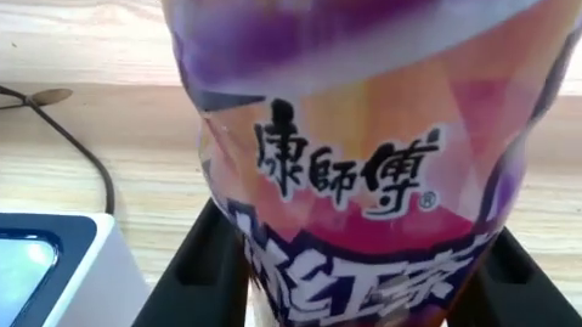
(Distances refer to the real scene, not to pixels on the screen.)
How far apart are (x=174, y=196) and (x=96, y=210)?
5.4 centimetres

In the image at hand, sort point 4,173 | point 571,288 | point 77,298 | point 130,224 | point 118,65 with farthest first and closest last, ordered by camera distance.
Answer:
point 118,65
point 4,173
point 130,224
point 571,288
point 77,298

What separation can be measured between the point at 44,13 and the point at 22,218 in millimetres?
382

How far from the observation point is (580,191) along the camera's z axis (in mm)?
257

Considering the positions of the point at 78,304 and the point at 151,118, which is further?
the point at 151,118

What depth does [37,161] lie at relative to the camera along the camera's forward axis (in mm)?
347

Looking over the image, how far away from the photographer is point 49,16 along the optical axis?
45.2 cm

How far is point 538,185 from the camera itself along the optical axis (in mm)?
266

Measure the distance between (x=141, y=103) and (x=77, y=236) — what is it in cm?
30.3

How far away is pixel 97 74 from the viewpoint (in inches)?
18.92

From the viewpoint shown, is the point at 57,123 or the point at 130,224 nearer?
the point at 130,224

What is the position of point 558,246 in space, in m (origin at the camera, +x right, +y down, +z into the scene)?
(0.158, 0.049, 0.223)

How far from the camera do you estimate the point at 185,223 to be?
26.7 cm

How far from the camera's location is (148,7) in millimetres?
423

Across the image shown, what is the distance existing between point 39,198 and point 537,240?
0.344 m

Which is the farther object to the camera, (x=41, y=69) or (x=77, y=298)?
(x=41, y=69)

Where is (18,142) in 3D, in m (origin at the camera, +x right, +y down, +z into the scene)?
(-0.250, -0.019, 0.374)

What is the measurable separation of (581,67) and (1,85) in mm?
632

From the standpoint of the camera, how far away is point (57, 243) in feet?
0.486

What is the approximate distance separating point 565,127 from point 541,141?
0.037 m

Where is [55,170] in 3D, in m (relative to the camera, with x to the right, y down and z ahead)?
(-0.193, 0.006, 0.333)

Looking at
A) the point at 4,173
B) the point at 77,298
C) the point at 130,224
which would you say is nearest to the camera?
the point at 77,298

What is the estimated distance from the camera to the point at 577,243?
22.2cm
